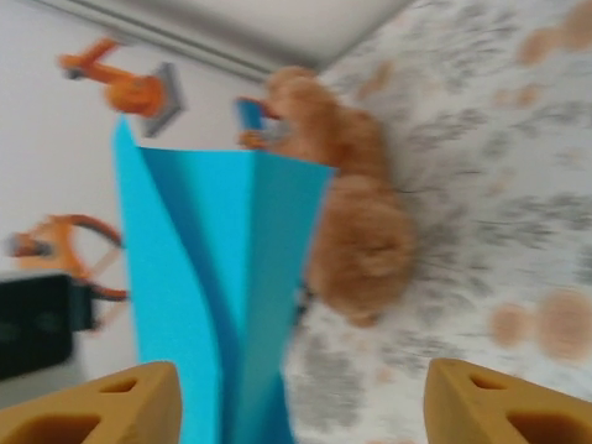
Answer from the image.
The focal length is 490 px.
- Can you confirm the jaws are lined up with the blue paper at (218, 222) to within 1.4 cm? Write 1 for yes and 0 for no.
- 0
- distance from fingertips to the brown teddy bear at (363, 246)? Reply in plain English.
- About 28.7 cm straight-line.
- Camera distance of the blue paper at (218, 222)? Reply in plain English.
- I'd say 14.5 cm.
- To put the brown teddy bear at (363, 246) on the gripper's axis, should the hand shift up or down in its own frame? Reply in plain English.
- Shift down.
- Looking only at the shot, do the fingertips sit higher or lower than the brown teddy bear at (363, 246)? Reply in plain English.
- The fingertips are lower in the shot.
